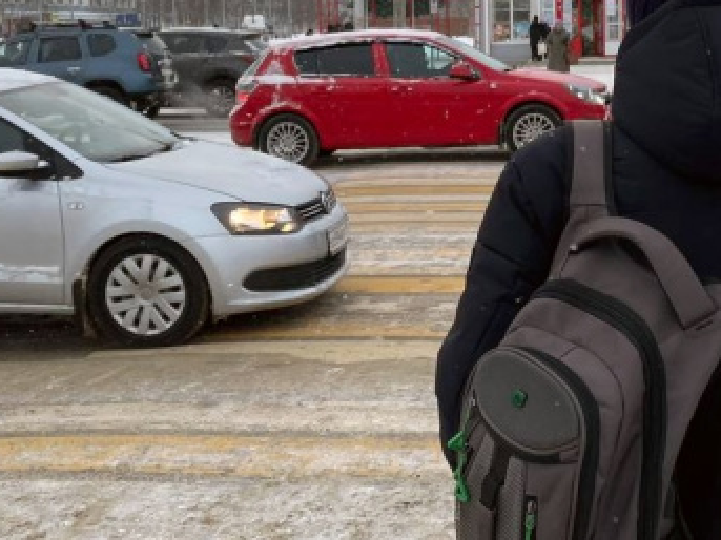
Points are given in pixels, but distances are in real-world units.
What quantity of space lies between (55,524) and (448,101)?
460 inches

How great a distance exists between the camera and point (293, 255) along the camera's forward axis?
773 centimetres

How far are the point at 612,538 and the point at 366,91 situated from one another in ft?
48.4

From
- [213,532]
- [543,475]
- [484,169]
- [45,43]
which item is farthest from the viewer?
[45,43]

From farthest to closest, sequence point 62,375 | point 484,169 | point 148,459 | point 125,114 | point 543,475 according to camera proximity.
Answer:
point 484,169
point 125,114
point 62,375
point 148,459
point 543,475

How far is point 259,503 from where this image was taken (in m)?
5.04

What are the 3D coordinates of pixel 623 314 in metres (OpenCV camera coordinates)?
(0.33, 0.06, 1.72)

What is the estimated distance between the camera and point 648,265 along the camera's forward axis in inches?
69.2

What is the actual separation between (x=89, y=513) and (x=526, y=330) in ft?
11.5

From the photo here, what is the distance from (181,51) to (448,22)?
30036 mm

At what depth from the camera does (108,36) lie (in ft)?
79.4

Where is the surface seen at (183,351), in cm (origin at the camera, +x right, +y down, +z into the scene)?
(-93, 43, 745)

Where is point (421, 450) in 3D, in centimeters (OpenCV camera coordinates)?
(25, 72, 556)

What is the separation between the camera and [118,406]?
6.41 m

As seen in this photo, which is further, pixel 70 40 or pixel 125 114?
pixel 70 40

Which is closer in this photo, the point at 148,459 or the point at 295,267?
the point at 148,459

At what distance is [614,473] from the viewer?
5.52ft

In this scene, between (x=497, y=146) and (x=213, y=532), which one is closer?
(x=213, y=532)

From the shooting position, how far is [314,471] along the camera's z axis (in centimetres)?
537

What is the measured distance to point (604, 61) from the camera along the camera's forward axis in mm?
43113

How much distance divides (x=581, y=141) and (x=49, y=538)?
331cm

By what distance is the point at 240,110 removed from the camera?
16.5m

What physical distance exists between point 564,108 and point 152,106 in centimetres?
1048
